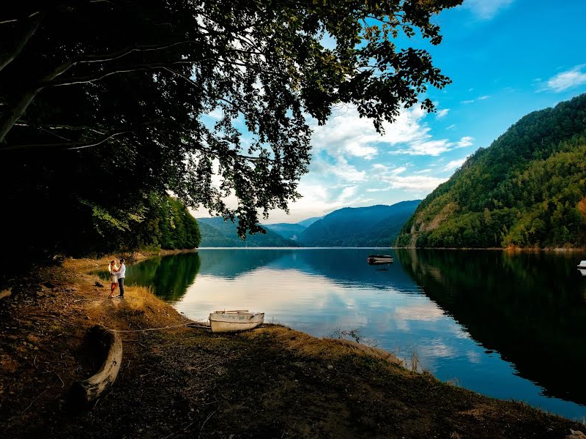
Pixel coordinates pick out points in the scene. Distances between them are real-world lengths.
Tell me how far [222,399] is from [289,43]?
8675 mm

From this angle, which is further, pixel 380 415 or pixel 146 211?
pixel 146 211

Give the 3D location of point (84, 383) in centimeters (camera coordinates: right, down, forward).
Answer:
(-470, 371, 691)

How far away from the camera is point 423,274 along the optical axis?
61.6m

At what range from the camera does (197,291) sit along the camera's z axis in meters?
41.4

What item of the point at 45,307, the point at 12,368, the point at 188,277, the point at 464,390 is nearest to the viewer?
the point at 12,368

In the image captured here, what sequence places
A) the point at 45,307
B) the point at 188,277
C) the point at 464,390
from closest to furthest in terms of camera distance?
the point at 464,390, the point at 45,307, the point at 188,277

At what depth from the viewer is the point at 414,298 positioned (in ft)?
123

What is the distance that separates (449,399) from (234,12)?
11.4 m

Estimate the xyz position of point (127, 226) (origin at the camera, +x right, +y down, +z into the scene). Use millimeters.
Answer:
(-6261, 260, 11540)

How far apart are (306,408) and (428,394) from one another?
4.02 metres

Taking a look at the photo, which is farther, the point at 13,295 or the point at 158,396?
the point at 13,295

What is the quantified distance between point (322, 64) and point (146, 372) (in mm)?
9851

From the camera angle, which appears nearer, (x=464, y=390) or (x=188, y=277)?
(x=464, y=390)

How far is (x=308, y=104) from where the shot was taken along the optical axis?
727 centimetres

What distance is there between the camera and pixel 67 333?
10.3 m

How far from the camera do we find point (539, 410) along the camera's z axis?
28.5 ft

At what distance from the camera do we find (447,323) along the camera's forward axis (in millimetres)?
25466

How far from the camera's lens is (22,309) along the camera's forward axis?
11.1 meters

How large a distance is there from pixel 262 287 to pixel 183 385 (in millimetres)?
40936

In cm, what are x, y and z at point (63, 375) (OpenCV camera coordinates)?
(-588, 401, 785)

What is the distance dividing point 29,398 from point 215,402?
4.00m

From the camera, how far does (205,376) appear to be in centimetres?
942
